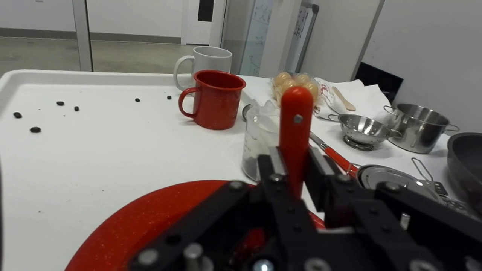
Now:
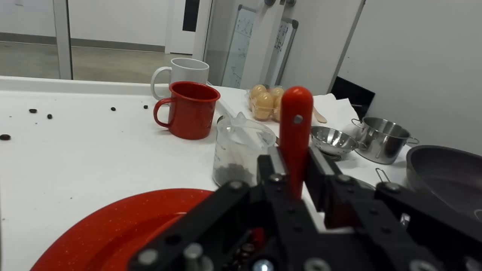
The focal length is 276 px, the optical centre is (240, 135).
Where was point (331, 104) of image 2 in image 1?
[360, 90]
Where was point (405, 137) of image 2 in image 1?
[443, 125]
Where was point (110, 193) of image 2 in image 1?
[140, 185]
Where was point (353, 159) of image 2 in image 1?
[386, 148]
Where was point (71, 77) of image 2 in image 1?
[92, 70]
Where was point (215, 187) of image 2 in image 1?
[244, 178]
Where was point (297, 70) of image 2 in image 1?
[318, 57]
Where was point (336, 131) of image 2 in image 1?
[367, 119]
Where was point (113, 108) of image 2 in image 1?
[137, 99]
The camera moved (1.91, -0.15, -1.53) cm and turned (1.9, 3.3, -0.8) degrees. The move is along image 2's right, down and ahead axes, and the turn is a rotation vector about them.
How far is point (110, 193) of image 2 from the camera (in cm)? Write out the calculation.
Match in image 1: (140, 185)
Lens distortion: small
Without the rotation = (140, 185) rotated by (-1.9, -3.3, 0.8) degrees = (120, 194)
Shift in x = 120 - 110 = 10 px
Pixels from centre = 120 - 240 = -120 px
Depth = (focal length · move right - pixels from centre · move ahead) / shift = (276 · 1.91 - (-120) · (-1.53)) / 10 = (527.16 - 183.6) / 10 = 343.56 / 10 = 34.4 cm
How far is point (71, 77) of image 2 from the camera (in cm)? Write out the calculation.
Match in image 1: (92, 70)
Lens distortion: small
Without the rotation = (92, 70) rotated by (-1.9, -3.3, 0.8) degrees = (73, 75)
Shift in x = 73 - 71 = 2 px, too small to triangulate
Estimated depth ≈ 172.8 cm
